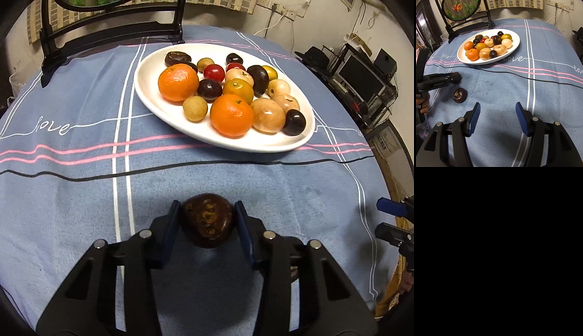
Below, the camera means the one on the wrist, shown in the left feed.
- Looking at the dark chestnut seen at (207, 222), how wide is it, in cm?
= 3.7
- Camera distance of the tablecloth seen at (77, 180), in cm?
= 11.4
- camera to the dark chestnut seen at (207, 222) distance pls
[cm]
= 10.3
